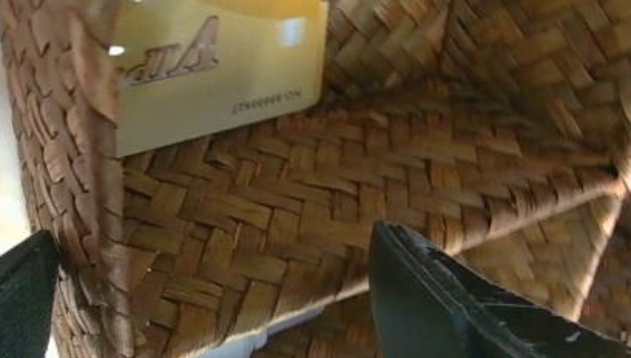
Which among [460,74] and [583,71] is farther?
[460,74]

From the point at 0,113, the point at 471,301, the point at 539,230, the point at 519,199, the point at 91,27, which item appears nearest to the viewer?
the point at 91,27

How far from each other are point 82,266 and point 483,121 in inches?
5.43

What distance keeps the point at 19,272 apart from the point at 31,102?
4.2 centimetres

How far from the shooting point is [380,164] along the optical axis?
0.646ft

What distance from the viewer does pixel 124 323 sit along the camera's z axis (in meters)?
0.120

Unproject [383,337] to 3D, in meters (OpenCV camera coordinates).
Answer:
(0.014, 0.033, 0.145)

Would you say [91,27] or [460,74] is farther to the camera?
[460,74]

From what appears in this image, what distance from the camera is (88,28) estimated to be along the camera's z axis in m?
0.090

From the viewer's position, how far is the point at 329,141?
20.3cm

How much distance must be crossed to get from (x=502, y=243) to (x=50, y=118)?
16.0 cm

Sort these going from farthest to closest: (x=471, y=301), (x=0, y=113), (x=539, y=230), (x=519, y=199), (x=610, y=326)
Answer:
(x=610, y=326) → (x=539, y=230) → (x=519, y=199) → (x=0, y=113) → (x=471, y=301)

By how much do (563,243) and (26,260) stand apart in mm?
163

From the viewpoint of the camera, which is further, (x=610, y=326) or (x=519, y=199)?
(x=610, y=326)

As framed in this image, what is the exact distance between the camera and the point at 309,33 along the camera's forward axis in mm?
197

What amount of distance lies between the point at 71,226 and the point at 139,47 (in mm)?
60

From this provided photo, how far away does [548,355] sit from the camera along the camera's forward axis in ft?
0.302

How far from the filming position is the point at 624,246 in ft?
1.004

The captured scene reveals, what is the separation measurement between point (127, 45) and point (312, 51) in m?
0.059

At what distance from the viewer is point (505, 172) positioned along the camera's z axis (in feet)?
0.647

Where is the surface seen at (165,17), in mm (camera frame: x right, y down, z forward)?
(-39, -42, 168)

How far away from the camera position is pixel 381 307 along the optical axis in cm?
14.7

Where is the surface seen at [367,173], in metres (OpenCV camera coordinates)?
(0.014, -0.002, 0.193)
